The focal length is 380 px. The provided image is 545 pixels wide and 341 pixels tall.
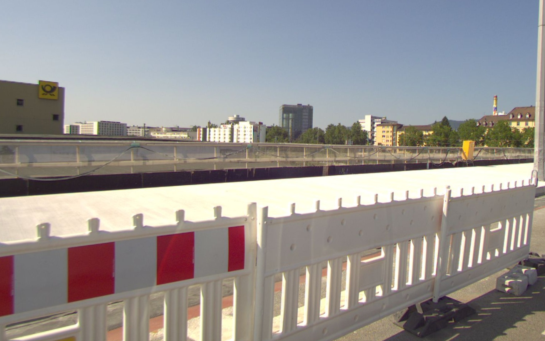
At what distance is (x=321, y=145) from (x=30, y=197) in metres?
9.37

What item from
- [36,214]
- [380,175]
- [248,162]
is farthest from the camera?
[380,175]

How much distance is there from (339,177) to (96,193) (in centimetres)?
755

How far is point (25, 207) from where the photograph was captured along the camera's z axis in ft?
23.0

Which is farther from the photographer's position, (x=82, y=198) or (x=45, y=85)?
(x=45, y=85)

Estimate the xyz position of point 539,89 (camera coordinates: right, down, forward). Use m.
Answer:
(10.35, -2.99, 14.16)

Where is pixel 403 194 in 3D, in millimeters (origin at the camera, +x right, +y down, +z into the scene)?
(3365, 574, 9707)

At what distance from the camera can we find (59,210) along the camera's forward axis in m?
6.84

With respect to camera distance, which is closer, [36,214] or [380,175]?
[36,214]

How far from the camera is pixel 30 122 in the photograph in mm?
78853

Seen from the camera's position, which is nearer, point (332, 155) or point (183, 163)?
point (183, 163)

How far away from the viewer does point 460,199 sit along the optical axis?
9.09 metres

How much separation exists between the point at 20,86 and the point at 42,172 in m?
83.1

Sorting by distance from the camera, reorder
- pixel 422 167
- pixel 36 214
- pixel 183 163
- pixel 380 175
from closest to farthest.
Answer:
pixel 36 214, pixel 183 163, pixel 380 175, pixel 422 167

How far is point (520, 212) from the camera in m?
8.93

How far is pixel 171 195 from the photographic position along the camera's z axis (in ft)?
28.2

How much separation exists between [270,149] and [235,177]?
159 cm

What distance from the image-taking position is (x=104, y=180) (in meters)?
9.67

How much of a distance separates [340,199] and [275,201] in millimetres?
1520

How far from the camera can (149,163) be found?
33.9ft

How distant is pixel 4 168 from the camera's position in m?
8.42

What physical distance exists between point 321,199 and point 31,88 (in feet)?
286

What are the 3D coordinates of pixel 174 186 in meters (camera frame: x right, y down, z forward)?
(-2.49, 0.38, 9.98)
